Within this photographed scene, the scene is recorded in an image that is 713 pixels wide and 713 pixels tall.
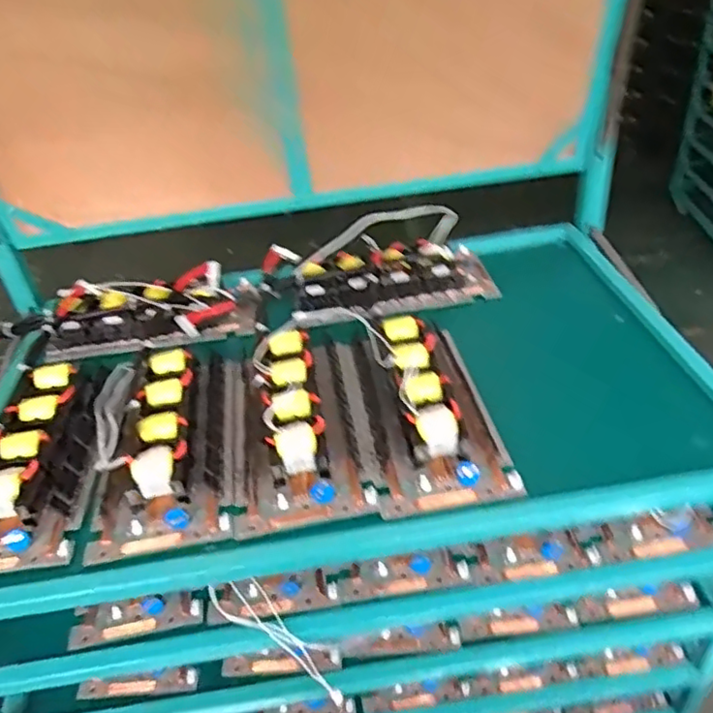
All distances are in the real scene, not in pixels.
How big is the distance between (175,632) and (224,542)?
0.480 feet

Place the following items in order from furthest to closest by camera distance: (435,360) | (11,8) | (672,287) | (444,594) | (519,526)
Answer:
(672,287) → (11,8) → (435,360) → (444,594) → (519,526)

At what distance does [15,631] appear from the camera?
0.636 m

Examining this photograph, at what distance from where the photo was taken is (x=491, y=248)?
3.172 ft

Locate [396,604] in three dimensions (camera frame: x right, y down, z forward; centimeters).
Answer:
(4.1, 25.5, 63.1)

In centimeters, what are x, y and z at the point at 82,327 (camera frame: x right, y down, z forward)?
(-37.1, -3.9, 83.5)

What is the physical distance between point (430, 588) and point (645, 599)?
0.893ft

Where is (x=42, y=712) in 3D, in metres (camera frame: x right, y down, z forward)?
(-0.354, 0.401, 0.694)

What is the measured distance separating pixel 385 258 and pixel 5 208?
0.533 meters

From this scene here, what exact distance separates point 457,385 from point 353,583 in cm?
23.9

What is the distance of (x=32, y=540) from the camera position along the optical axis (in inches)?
23.14

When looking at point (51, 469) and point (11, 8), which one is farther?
point (11, 8)

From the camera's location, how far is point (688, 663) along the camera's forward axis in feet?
2.537

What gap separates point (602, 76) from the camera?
2.659 ft

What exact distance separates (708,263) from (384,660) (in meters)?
1.973

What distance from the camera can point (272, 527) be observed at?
1.881 feet

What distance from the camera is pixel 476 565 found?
65.7 centimetres

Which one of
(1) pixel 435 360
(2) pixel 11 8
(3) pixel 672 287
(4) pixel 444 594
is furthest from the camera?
(3) pixel 672 287

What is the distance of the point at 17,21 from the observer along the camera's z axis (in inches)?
33.57

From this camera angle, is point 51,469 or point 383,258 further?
point 383,258

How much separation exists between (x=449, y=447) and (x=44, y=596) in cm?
38.7

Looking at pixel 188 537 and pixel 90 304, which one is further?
pixel 90 304

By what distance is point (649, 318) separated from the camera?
2.553ft
